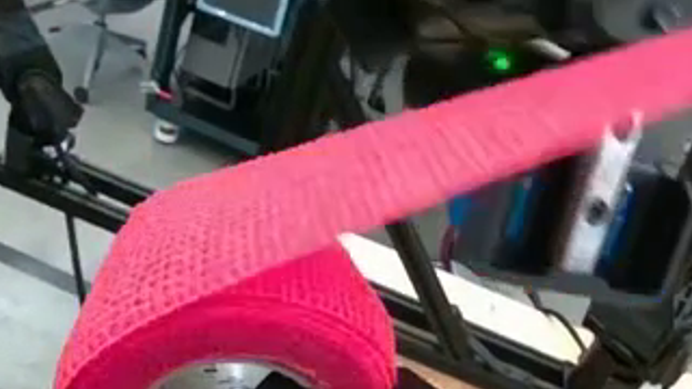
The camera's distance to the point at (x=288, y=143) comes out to 600 mm.
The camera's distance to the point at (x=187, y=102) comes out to 2686 mm.
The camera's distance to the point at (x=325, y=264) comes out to 100 mm.
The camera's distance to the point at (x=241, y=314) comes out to 87 mm.
